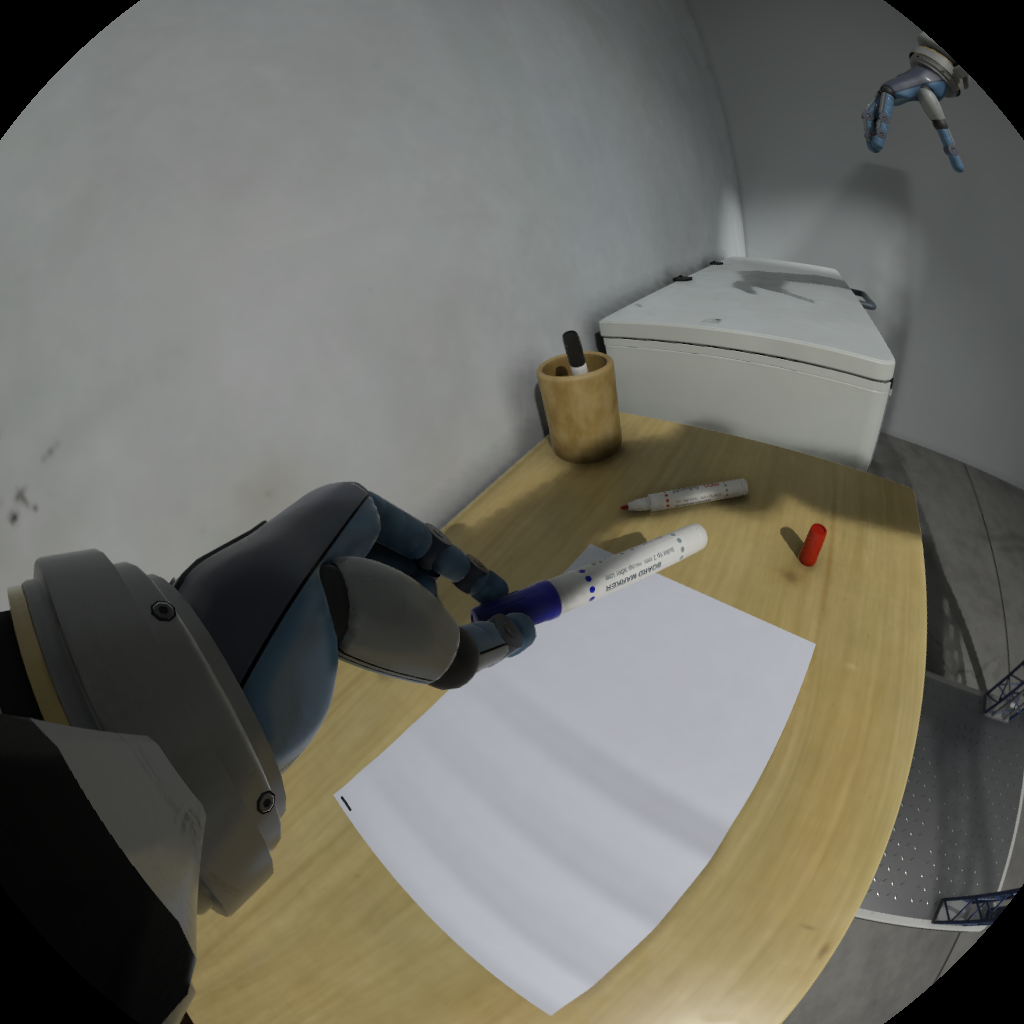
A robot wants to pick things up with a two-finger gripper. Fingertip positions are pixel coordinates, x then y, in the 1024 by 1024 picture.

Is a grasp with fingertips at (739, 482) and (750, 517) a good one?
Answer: No

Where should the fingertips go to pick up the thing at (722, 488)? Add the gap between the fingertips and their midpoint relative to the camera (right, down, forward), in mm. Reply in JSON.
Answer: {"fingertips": [[682, 485], [690, 520]], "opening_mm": 51, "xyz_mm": [166, -9, 337]}

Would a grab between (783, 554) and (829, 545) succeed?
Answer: Yes

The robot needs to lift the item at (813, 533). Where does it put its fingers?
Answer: [[791, 545], [827, 563]]

